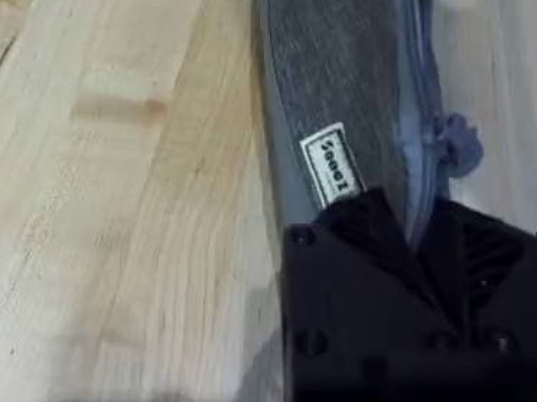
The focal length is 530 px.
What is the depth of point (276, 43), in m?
0.258
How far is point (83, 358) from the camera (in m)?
0.210
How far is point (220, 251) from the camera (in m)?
0.240
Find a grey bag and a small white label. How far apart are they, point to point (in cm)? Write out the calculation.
Grey bag: at (341, 74), depth ~ 22.2 cm
Small white label: at (331, 166), depth ~ 21.9 cm
Gap across the image ~ 3.9 cm
Depth gap = 22.2 - 21.9 = 0.3 cm
Distance = sqrt(gap across the image**2 + depth gap**2) = sqrt(3.9**2 + 0.3**2) = 3.9 cm
